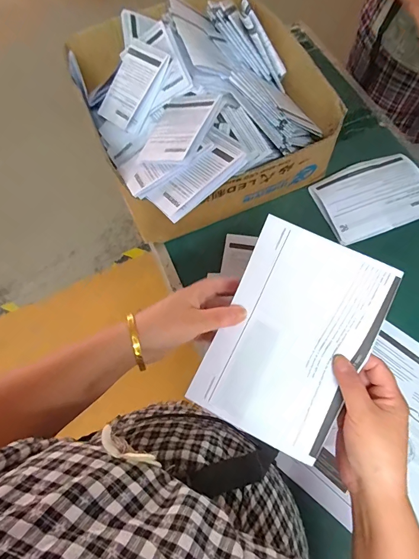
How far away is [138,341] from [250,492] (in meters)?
0.17

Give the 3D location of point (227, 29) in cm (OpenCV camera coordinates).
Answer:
(3.5, -47.4, 65.6)

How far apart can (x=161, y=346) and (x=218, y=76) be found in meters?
0.52

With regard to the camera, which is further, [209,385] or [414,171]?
[414,171]

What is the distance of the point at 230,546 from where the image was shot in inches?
7.77

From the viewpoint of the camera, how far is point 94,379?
1.102 ft

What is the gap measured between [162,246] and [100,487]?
0.50 meters

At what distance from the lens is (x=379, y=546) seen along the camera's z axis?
270 mm

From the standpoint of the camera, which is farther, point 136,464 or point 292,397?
point 292,397

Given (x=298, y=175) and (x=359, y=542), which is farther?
(x=298, y=175)

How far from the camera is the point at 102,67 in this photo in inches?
30.40

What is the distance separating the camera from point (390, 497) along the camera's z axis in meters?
0.28

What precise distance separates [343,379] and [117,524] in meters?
0.23

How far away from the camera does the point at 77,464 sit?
0.723ft

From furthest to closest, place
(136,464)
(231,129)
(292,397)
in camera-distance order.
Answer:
1. (231,129)
2. (292,397)
3. (136,464)

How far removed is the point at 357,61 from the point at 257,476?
96.5cm

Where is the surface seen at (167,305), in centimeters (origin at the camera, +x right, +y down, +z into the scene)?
(-4.5, 2.8, 36.6)

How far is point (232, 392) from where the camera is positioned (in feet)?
1.12

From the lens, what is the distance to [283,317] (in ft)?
1.16

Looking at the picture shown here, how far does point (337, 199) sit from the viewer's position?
2.182 ft

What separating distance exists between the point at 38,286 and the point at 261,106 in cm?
129.3

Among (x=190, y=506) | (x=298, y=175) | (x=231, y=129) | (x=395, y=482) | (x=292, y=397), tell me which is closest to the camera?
(x=190, y=506)

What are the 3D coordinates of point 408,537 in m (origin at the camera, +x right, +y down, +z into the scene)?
(0.159, 0.206, 0.264)
